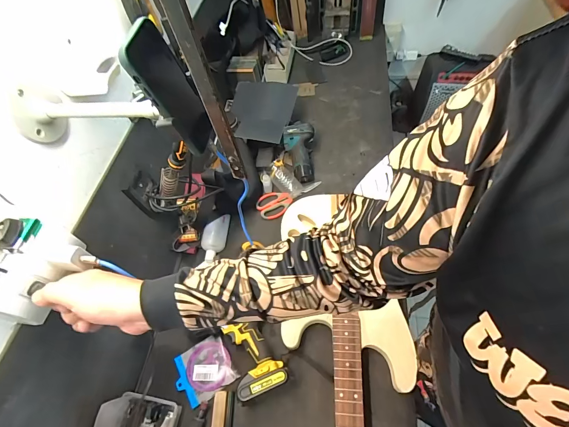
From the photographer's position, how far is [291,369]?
630 mm

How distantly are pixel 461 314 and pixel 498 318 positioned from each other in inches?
1.51

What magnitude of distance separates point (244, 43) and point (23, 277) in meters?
0.98

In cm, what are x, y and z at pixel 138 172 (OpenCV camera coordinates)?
(-30.2, -8.4, 61.1)

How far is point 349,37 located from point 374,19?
0.11 m

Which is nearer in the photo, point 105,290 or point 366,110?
point 105,290

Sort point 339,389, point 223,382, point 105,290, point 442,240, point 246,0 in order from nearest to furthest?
point 442,240, point 105,290, point 339,389, point 223,382, point 246,0

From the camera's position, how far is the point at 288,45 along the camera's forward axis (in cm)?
121.9

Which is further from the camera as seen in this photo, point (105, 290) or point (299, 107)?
point (299, 107)

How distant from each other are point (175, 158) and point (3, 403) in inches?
16.20

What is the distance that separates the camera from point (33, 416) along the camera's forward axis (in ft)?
1.42

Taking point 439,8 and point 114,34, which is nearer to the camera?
point 114,34

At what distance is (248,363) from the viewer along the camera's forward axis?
660mm

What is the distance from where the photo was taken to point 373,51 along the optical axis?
1211 millimetres

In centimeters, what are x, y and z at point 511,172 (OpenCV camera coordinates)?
(13.1, -2.3, 17.1)

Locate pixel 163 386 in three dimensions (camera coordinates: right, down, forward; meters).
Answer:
(-0.259, 0.372, 0.635)

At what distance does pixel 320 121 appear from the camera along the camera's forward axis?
1.03 m

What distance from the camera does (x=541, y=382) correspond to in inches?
7.87

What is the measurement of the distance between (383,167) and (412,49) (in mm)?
1242

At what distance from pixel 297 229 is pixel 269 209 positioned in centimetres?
11.0

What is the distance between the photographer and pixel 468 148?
18.9 centimetres

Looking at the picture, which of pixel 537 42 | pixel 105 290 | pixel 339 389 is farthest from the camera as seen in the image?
pixel 339 389

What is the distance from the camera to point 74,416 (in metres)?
0.50
